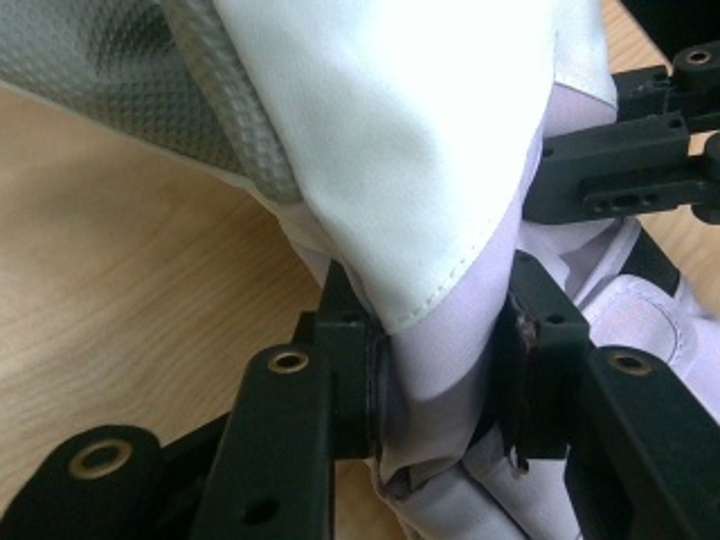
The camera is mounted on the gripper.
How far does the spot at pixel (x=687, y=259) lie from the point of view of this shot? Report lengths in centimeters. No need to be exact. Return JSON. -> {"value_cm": 25}
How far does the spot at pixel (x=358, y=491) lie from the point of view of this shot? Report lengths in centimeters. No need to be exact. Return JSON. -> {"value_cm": 15}
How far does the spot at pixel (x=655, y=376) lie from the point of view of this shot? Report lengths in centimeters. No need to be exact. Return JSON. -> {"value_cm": 6}
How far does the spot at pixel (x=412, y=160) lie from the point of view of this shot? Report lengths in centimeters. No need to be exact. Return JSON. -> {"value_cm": 6}
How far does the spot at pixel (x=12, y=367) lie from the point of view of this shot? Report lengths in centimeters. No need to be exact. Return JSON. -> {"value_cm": 13}
